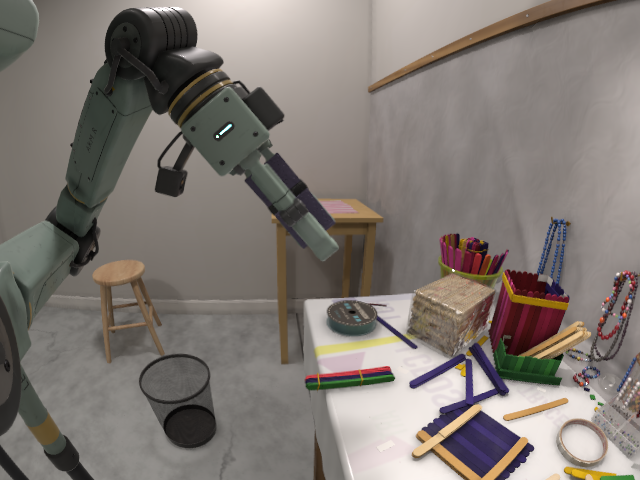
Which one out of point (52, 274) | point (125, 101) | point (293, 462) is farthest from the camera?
point (293, 462)

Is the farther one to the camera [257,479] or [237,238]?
[237,238]

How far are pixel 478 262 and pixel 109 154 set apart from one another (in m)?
0.58

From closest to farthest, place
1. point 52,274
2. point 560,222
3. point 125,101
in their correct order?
point 125,101, point 52,274, point 560,222

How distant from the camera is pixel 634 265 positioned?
303 mm

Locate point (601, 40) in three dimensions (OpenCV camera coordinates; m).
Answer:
(0.476, -0.337, 0.296)

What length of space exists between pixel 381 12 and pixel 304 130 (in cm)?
79.6

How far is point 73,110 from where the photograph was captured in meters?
1.37

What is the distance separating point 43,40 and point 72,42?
0.29 meters

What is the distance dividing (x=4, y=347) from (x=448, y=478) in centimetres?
38.6

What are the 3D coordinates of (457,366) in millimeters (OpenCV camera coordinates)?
(193, 177, 386)

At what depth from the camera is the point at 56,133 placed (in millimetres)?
1385

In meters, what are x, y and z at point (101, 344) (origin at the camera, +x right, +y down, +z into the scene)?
(-1.248, 0.597, 1.417)

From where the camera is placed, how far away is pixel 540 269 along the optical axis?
1.585 feet

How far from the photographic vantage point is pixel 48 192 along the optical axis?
4.846 ft

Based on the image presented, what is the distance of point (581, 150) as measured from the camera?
0.40 meters

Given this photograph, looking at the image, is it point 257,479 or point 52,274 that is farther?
point 257,479

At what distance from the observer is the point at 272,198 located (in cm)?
24.9

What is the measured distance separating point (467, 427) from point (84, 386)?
160.1 cm

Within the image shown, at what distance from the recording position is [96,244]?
1.325 feet

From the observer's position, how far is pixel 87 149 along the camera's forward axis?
0.926 feet

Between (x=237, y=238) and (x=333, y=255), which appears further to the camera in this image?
(x=333, y=255)

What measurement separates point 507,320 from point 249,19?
180.4cm
